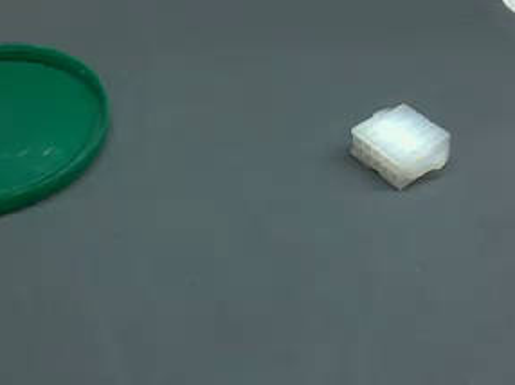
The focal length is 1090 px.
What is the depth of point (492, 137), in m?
0.388
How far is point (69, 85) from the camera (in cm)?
40.8
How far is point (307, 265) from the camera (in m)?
0.342
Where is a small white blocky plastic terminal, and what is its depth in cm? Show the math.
Pixel: (406, 146)
Edge pixels: (366, 119), (435, 169)
Span in the image = √((435 - 366)² + (169 - 119)²) = 85 px
True span ≈ 2.9 cm
Distance = focal length · true span / span in the image = 1090 · 2.9 / 85 = 37.2 cm
